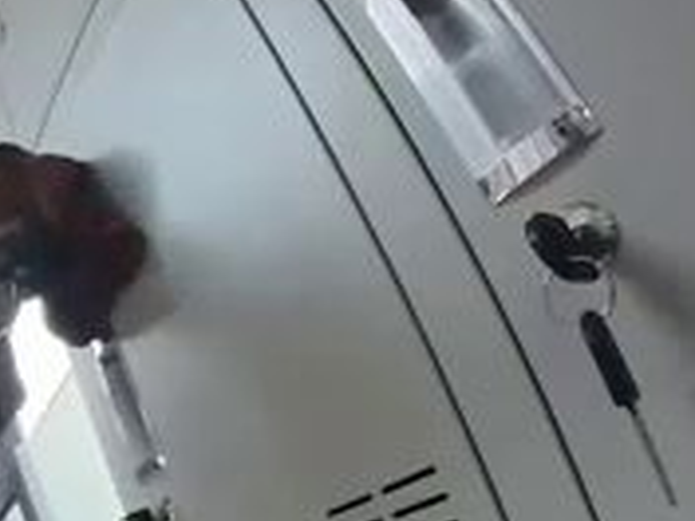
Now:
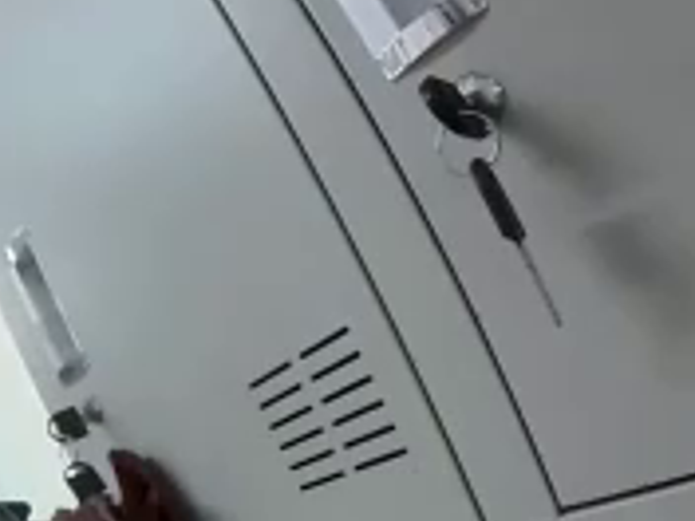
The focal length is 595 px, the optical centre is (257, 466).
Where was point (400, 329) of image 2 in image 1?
[492, 475]
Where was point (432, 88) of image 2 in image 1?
[540, 226]
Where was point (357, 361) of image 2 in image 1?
[443, 503]
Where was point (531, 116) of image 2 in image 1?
[645, 256]
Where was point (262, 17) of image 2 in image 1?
[355, 130]
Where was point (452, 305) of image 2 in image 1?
[551, 456]
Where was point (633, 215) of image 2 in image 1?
out of view
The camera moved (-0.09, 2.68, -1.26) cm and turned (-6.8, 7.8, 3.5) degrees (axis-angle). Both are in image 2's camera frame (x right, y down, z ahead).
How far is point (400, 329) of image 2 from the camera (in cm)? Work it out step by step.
Same point in image 1: (492, 475)
Lens distortion: too large to triangulate
Depth ≈ 22.0 cm
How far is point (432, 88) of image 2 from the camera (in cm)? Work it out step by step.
Same point in image 1: (540, 226)
Lens distortion: too large to triangulate
Depth ≈ 15.0 cm
